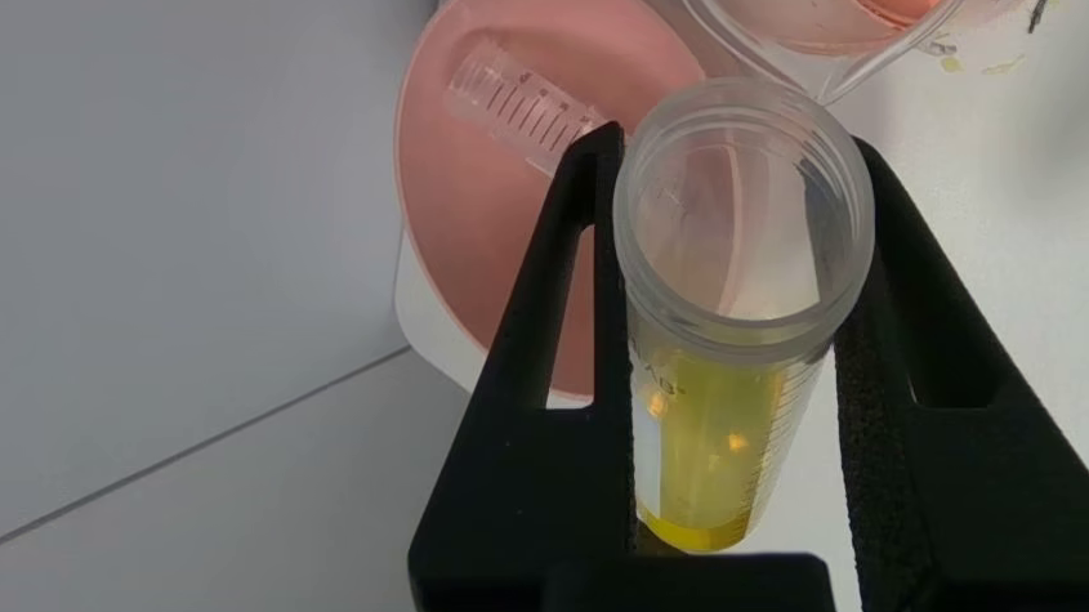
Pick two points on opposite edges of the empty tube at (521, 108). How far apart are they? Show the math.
True span ~ 2.8 cm
Endpoints: (500, 140), (543, 76)
Span in the image = sqrt((543 - 500)**2 + (140 - 76)**2) = 77 px
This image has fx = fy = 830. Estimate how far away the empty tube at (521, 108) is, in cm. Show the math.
Distance from the camera = focal length * true span / span in the image = 830 * 2.8 / 77 = 30.2 cm
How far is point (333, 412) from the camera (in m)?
0.45
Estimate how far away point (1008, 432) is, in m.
0.07
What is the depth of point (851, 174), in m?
0.10
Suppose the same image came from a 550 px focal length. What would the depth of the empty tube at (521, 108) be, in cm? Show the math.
Distance from the camera = focal length * true span / span in the image = 550 * 2.8 / 77 = 20.0 cm
